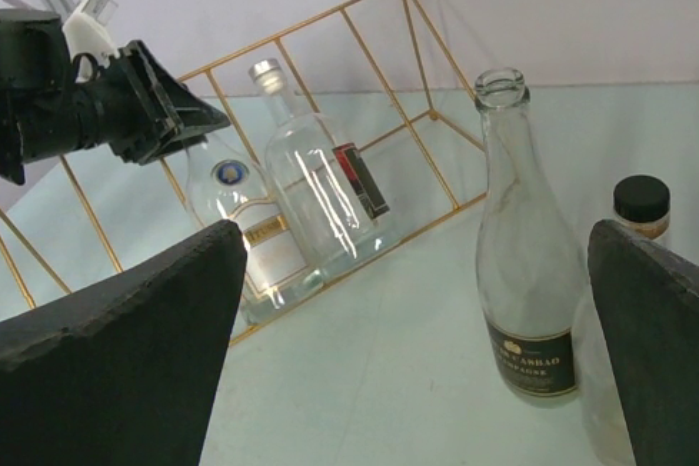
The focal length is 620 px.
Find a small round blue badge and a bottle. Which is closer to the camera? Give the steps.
Small round blue badge: pixel (230, 172), depth ~ 59.4 cm
Bottle: pixel (529, 258), depth ~ 42.1 cm
Depths: 42.1 < 59.4
Answer: bottle
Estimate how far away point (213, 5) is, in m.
0.967
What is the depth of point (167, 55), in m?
1.060
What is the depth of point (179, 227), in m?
0.808
